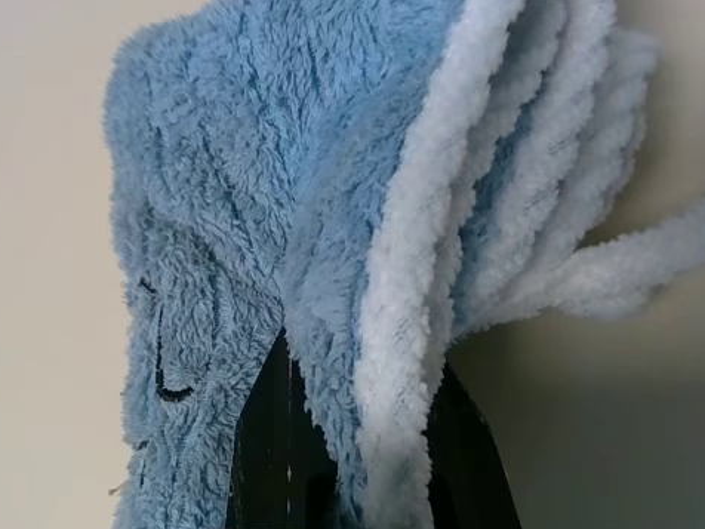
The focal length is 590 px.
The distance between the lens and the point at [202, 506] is 10.3 cm.
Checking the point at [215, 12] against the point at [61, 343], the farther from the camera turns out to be the point at [61, 343].
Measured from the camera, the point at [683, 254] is 10.0 cm away.
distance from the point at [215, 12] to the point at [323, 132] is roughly 3.9 cm
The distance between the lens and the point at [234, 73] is 11.7 cm.
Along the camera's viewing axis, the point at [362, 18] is 10.4 cm out.
